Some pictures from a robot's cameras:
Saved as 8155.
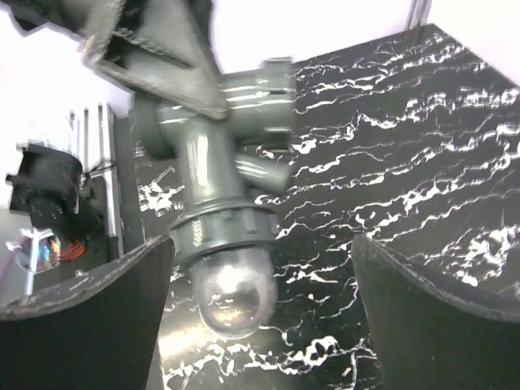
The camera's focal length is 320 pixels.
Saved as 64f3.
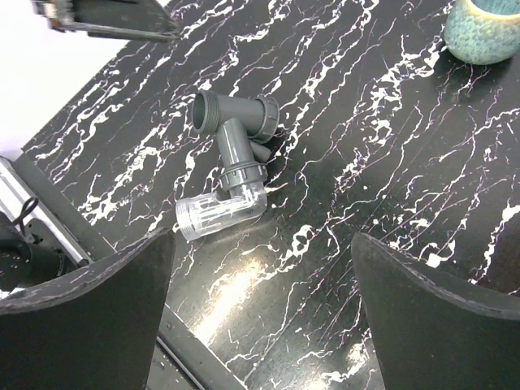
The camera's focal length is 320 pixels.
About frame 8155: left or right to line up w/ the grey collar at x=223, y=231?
left
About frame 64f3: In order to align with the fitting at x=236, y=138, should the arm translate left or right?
left
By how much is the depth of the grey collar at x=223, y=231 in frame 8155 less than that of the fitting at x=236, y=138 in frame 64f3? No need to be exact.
0.24 metres
